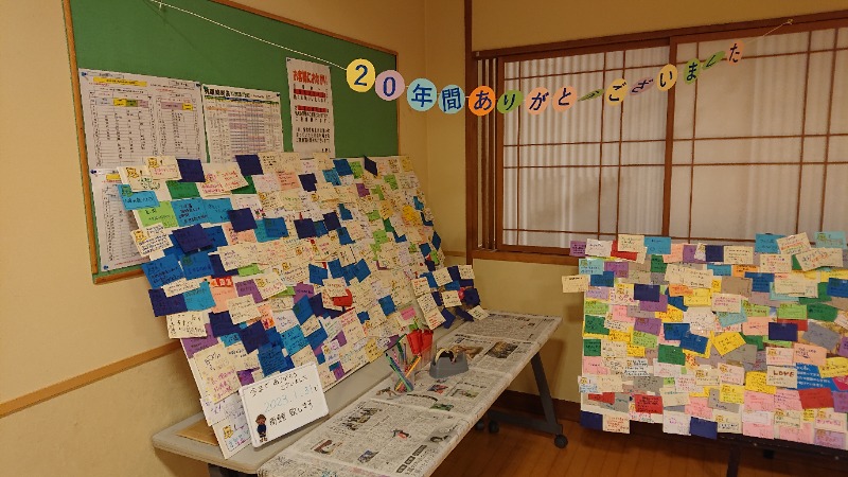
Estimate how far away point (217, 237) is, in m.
1.874
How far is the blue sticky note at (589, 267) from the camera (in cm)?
277.0
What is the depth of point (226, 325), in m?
1.786
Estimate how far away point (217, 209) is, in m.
1.914
